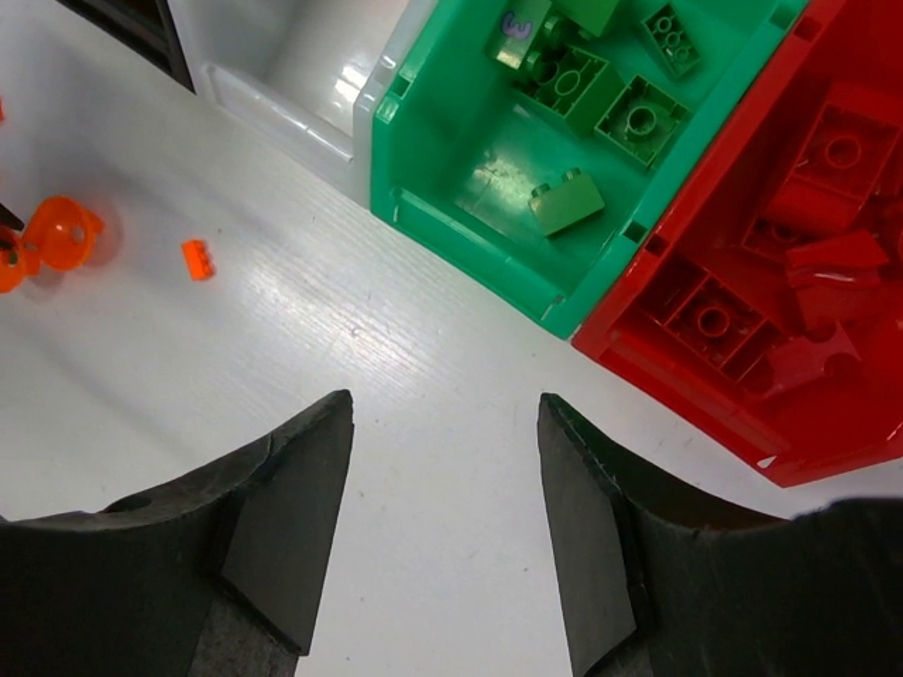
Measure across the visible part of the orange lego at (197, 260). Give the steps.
Actual size ≈ 2.6 cm
Edge pixels: (191, 239), (204, 280)
Size in pixels = √((204 - 191)² + (280 - 239)²) = 43 px
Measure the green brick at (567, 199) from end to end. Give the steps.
Actual size ≈ 3.0 cm
Edge pixels: (535, 216), (594, 186)
Size in pixels = √((594 - 535)² + (216 - 186)²) = 66 px
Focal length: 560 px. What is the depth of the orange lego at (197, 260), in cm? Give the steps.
Distance = focal length × actual size / size in pixels = 560 × 2.6 / 43 = 33.9 cm
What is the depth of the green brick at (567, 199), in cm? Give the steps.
Distance = focal length × actual size / size in pixels = 560 × 3.0 / 66 = 25.5 cm
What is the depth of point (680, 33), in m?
0.257
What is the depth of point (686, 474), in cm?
29.3
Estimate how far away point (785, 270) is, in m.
0.251
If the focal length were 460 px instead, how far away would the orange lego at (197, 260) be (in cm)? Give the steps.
Distance = focal length × actual size / size in pixels = 460 × 2.6 / 43 = 27.8 cm
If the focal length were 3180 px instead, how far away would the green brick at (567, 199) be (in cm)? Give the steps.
Distance = focal length × actual size / size in pixels = 3180 × 3.0 / 66 = 144.5 cm
